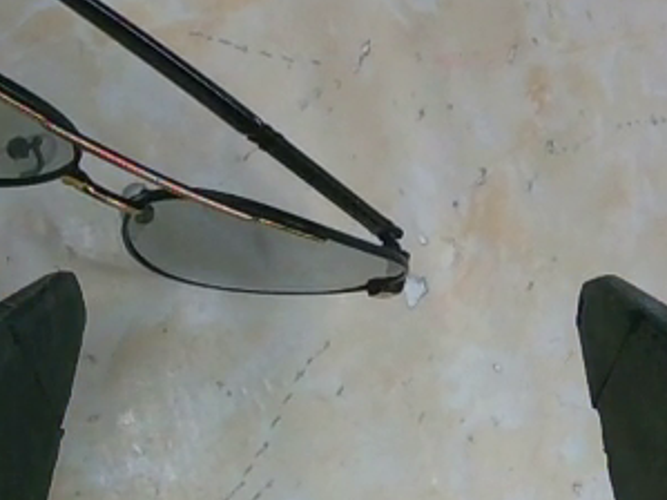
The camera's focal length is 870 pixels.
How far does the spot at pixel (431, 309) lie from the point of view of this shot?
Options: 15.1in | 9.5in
9.5in
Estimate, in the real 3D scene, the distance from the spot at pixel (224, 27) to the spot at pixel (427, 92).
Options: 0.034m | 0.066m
0.066m
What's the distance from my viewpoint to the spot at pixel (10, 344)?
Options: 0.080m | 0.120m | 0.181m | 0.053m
0.120m
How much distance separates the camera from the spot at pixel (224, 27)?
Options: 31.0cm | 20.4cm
20.4cm
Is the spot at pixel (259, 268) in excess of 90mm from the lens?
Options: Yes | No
Yes
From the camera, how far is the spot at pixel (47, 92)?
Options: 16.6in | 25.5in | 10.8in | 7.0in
7.0in
